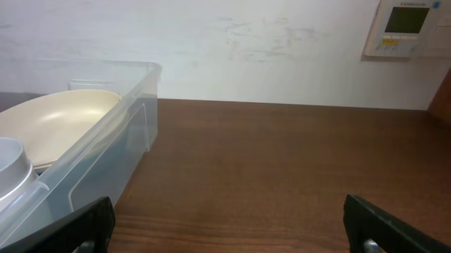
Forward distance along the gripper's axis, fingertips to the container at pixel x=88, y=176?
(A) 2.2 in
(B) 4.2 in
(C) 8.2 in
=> (B)
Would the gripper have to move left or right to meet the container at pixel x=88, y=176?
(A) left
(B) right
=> (A)
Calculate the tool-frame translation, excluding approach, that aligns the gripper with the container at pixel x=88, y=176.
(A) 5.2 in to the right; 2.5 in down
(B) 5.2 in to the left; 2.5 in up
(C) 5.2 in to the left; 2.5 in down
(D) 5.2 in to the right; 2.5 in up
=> (C)
